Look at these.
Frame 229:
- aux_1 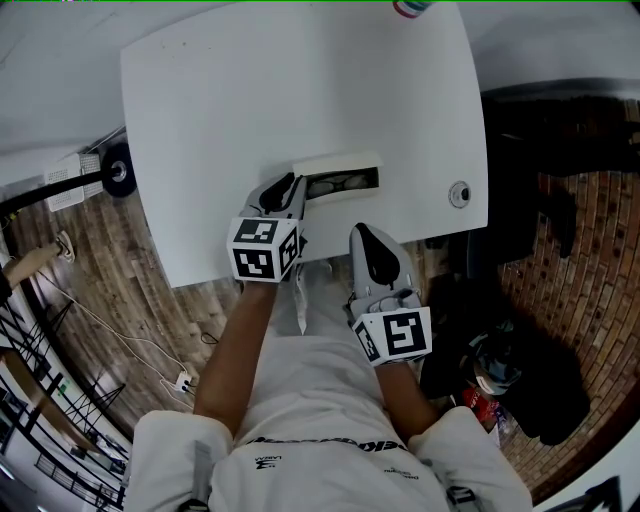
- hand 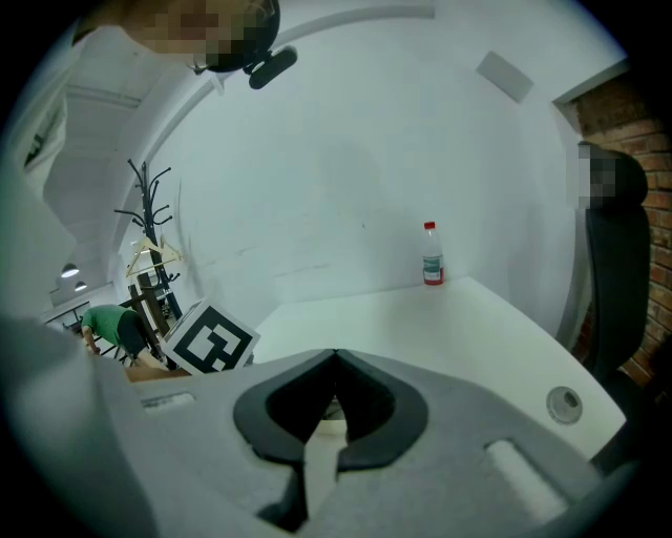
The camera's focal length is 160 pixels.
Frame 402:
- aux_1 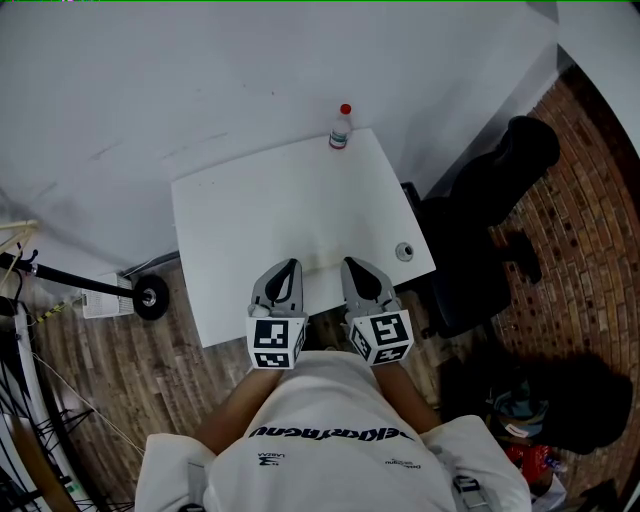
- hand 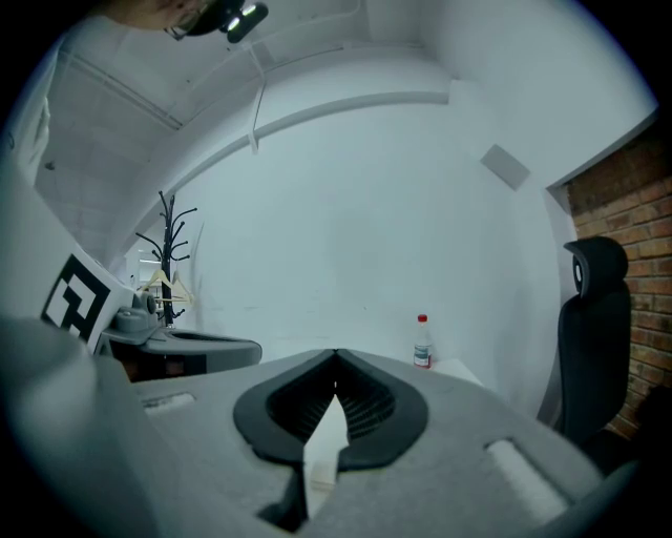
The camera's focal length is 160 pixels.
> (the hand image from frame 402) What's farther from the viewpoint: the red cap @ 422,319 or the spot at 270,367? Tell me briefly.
the red cap @ 422,319
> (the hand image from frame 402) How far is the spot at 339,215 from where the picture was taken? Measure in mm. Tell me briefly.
Looks like 692 mm.
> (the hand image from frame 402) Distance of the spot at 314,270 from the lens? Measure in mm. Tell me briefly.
700 mm from the camera.
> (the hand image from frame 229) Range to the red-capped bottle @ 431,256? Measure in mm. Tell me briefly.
Depth: 437 mm.
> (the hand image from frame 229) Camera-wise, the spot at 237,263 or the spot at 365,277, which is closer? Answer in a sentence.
That would be the spot at 365,277.
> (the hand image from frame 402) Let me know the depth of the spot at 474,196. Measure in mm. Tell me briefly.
Around 563 mm.
